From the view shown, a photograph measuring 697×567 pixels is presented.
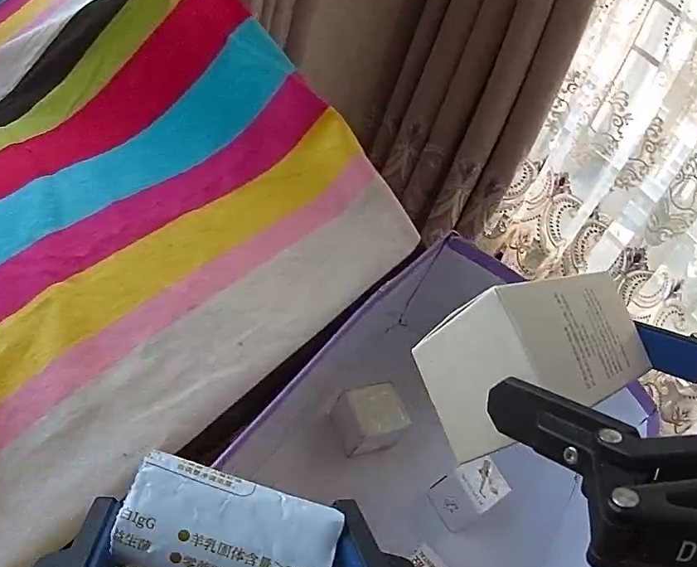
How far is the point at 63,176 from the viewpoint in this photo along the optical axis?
0.336 metres

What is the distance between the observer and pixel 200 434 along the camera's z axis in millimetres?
231

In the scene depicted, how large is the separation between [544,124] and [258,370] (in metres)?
0.863

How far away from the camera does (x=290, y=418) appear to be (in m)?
0.312

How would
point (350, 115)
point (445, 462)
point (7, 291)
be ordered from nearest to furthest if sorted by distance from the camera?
1. point (7, 291)
2. point (445, 462)
3. point (350, 115)

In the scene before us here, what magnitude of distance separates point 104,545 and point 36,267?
9.45 inches

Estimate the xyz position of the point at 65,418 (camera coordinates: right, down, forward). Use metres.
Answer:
(-0.133, 0.062, 0.208)

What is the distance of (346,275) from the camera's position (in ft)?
1.138

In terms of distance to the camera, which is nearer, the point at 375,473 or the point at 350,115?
the point at 375,473

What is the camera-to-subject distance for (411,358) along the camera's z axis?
45.5cm

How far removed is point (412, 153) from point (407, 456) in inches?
30.77

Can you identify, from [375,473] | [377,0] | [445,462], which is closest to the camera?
[375,473]

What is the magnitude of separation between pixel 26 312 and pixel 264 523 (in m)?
0.223

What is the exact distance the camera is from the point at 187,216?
1.113 feet

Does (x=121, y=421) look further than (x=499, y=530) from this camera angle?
No

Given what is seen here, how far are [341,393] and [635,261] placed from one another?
0.858 meters

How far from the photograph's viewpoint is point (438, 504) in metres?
0.355

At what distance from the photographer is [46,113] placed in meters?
0.386

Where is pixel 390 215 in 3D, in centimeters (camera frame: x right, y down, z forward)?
(3.5, -5.4, 40.4)

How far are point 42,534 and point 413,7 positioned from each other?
1029 mm

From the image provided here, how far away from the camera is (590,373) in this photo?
163mm

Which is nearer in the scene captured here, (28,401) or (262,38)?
(28,401)

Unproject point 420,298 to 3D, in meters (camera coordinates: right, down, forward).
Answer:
(0.065, 0.012, 0.457)
